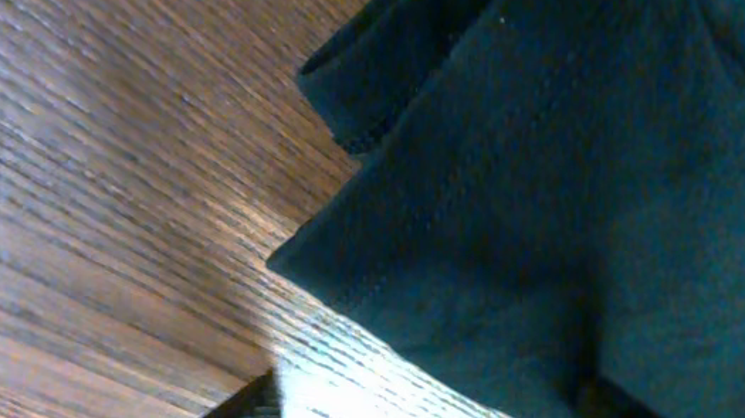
Query: What left/right and up/down correction puts the black garment seen at <606, 217> dead ahead of the jaws? (Unit: inches) Reply in plain English.
Result: 1.3 inches to the right and 1.5 inches up, roughly.
Query: How much reach is still needed along the approach axis to get level with the black garment seen at <606, 217>? (Unit: inches) Reply in plain English.
Result: Around 0.3 inches forward.
